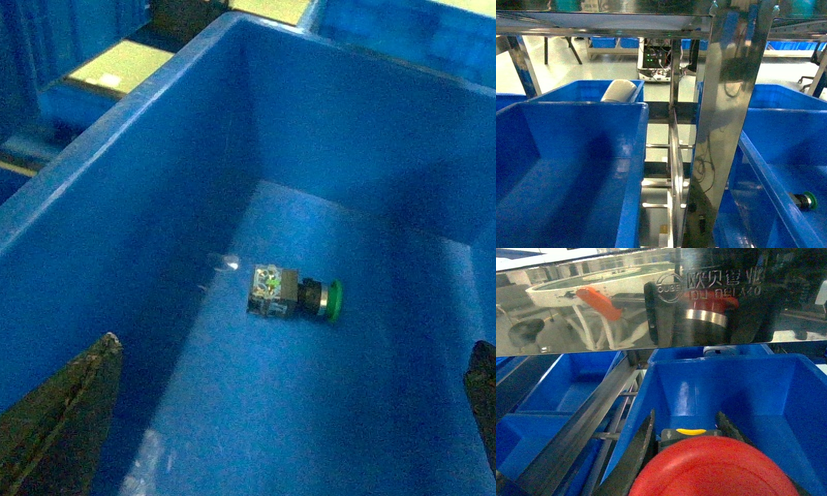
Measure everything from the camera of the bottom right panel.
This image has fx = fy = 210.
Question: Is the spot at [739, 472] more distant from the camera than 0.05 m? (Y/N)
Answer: Y

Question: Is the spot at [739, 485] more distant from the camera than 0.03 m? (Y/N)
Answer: Y

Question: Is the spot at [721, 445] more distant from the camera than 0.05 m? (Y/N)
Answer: Y

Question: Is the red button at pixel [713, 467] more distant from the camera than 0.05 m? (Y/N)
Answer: Y

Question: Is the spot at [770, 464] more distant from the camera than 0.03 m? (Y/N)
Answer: Y

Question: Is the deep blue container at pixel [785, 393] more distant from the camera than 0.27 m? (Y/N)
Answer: Y

